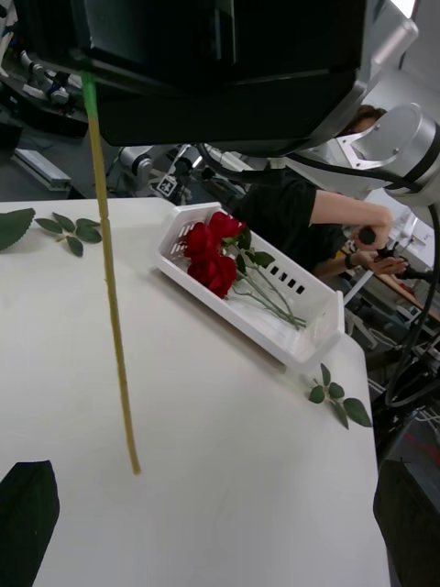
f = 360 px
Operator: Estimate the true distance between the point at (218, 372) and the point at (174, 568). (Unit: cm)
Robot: 26.5 centimetres
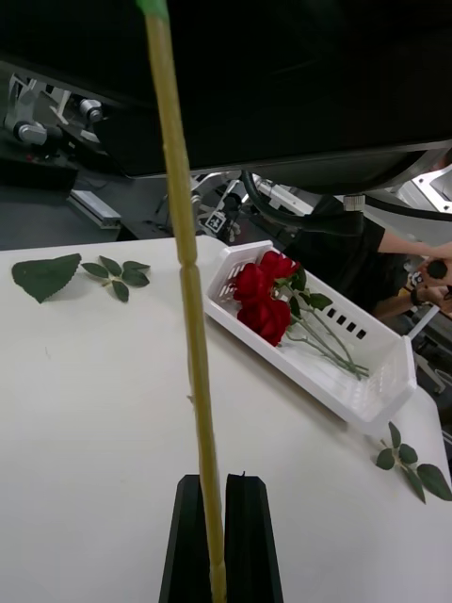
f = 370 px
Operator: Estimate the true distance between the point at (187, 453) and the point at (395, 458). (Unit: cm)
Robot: 36.4 centimetres
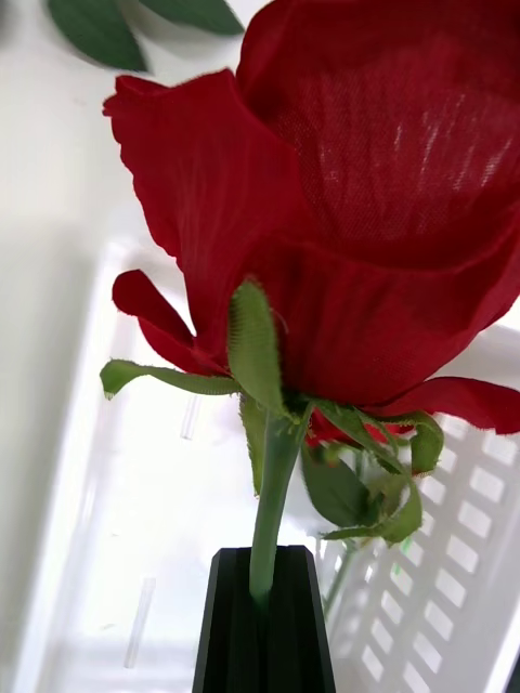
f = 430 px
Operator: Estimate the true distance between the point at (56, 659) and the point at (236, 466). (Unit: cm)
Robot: 18.3 centimetres
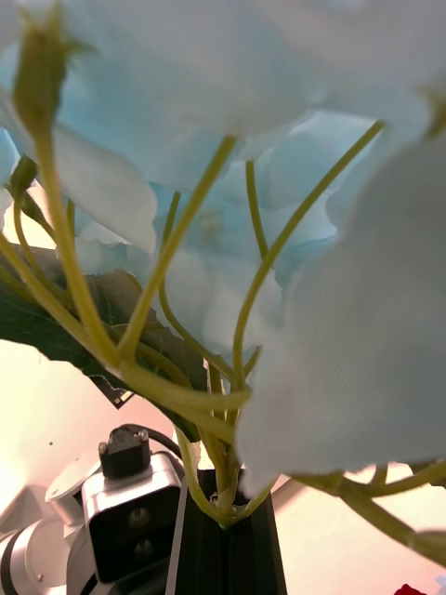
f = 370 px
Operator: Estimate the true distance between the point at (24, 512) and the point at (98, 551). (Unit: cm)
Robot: 323.5 centimetres
